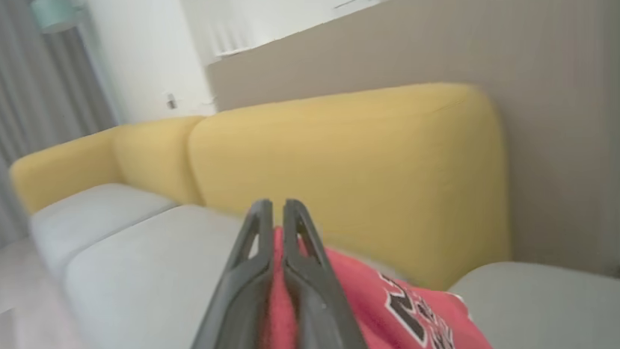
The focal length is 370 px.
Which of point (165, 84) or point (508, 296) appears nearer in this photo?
point (508, 296)

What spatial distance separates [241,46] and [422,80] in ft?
3.886

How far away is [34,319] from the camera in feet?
5.072

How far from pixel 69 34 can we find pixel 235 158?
2798mm

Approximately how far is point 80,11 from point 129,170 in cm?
137.1

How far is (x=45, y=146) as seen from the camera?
9.500 ft

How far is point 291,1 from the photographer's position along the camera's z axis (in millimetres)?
1575

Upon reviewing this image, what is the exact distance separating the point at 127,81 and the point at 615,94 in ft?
9.094

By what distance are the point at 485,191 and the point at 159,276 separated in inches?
32.41

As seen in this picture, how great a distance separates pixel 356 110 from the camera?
86.6cm

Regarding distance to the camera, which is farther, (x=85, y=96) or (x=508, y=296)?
(x=85, y=96)

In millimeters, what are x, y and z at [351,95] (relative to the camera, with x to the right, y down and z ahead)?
(108, -211, 993)

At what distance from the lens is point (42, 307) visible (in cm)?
163.6

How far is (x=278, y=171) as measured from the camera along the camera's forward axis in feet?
3.512

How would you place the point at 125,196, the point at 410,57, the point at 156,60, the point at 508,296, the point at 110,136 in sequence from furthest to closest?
the point at 110,136
the point at 156,60
the point at 125,196
the point at 410,57
the point at 508,296

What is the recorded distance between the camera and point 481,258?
32.51 inches

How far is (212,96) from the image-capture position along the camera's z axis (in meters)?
1.811

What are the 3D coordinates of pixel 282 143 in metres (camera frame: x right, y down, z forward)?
(-0.079, -0.086, 1.029)

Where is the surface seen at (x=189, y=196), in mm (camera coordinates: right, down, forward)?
(-556, 100, 1648)

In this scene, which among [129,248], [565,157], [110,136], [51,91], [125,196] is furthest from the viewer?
[51,91]

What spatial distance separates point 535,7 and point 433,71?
0.821 ft

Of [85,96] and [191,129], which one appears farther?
[85,96]

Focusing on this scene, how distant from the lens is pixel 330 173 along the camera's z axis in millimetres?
910
